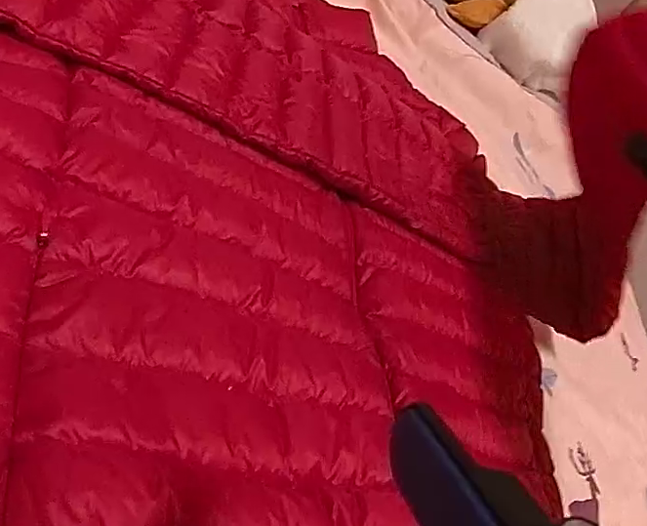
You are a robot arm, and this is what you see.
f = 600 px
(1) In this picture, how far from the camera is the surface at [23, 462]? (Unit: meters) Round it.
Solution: 0.15 meters
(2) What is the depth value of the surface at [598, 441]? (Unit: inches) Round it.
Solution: 19 inches
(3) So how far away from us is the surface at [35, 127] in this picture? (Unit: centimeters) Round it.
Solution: 21 centimeters
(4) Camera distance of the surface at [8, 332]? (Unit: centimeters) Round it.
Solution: 17 centimeters
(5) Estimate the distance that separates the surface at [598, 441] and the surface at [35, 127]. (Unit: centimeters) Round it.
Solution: 51 centimeters
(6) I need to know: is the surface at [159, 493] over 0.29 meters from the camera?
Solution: No
